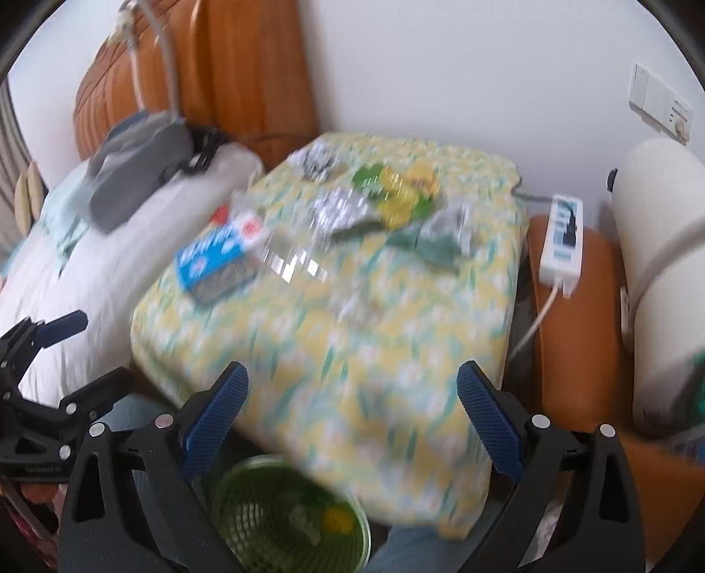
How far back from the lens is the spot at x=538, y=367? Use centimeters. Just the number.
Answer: 24.6
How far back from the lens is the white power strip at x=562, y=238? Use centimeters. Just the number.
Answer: 28.1
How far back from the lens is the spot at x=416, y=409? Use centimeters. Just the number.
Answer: 18.2
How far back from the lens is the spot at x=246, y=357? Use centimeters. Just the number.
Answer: 22.0
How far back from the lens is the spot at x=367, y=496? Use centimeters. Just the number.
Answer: 15.2
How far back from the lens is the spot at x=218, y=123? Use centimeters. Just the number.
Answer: 42.7
